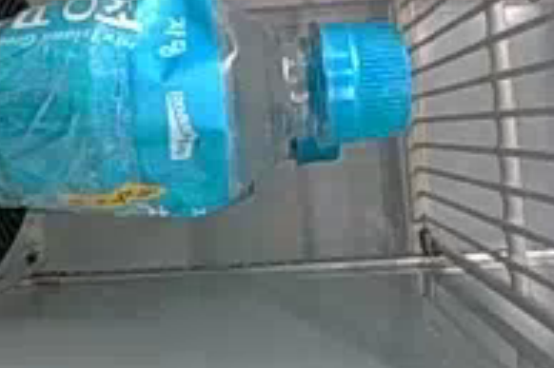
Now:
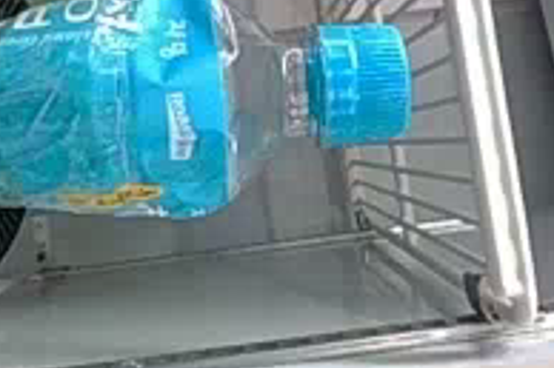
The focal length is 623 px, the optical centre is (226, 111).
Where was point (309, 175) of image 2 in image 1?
[363, 181]
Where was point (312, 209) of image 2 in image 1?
[364, 224]
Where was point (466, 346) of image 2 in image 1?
out of view
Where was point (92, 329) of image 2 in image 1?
out of view
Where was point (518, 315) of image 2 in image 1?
out of view
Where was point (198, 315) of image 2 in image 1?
out of view
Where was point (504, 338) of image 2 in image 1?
out of view
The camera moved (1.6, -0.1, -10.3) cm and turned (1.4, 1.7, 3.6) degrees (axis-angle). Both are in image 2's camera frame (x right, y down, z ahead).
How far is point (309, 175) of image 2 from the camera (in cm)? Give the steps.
Same point in image 1: (363, 181)
Lens distortion: small
Corrected for the turn = (363, 181) rotated by (-1.4, -1.7, -3.6) degrees = (349, 188)
Disparity in x = 349 - 309 = 40 px
Pixels from centre = 349 - 226 = 123 px
Depth = (focal length × move right - pixels from centre × move ahead) / disparity = (623 × 1.6 - 123 × (-10.3)) / 40 = (996.8 - (-1266.9)) / 40 = 2263.7 / 40 = 56.6 cm
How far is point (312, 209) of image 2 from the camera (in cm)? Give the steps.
Same point in image 1: (364, 224)
Lens distortion: small
Corrected for the turn = (364, 224) rotated by (-1.4, -1.7, -3.6) degrees = (353, 231)
Disparity in x = 353 - 312 = 41 px
Pixels from centre = 353 - 226 = 127 px
Depth = (focal length × move right - pixels from centre × move ahead) / disparity = (623 × 1.6 - 127 × (-10.3)) / 41 = (996.8 - (-1308.1)) / 41 = 2304.9 / 41 = 56.2 cm
